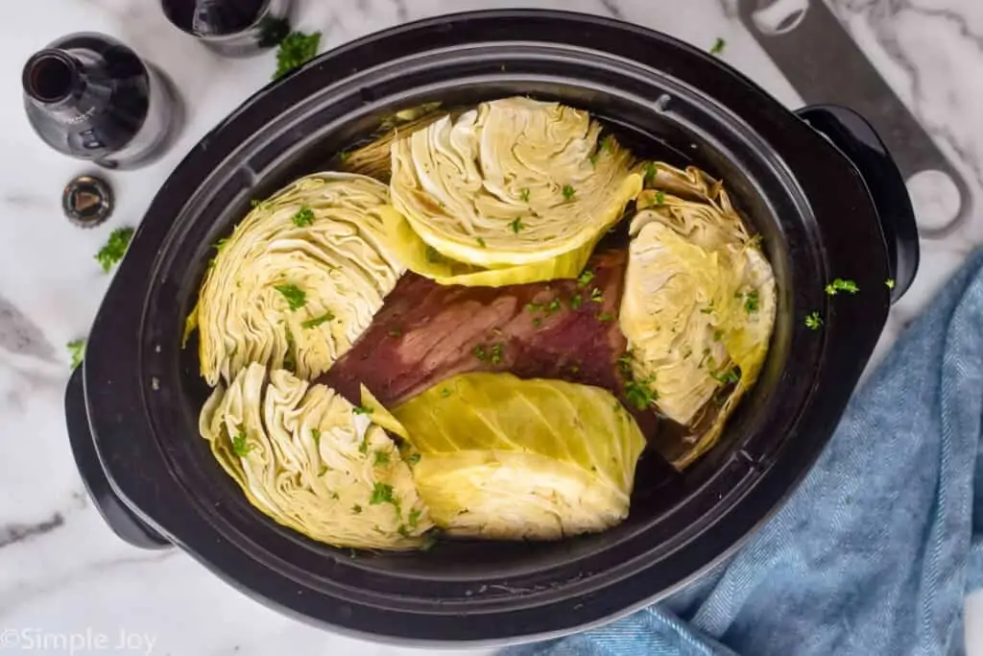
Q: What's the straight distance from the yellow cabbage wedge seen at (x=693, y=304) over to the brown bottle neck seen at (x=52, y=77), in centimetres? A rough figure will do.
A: ~30 centimetres.
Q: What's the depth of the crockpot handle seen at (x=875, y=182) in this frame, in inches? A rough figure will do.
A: ~30 inches.
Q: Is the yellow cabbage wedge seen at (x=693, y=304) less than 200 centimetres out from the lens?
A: Yes.
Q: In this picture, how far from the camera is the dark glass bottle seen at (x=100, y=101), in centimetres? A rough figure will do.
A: ~79 centimetres.
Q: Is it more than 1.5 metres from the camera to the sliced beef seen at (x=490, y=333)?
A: No.
